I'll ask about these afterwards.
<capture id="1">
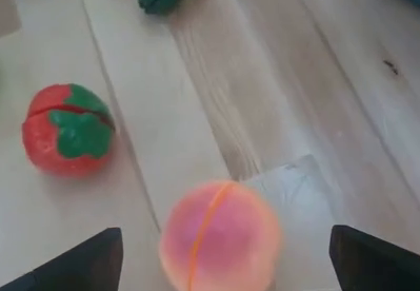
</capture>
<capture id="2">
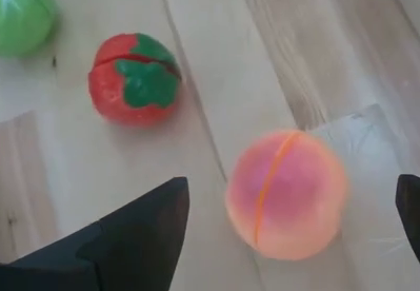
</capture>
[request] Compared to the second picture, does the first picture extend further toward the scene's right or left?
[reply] right
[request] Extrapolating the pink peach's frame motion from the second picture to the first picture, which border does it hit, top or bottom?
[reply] bottom
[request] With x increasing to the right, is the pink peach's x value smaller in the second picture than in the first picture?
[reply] no
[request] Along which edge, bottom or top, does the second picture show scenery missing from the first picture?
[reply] bottom
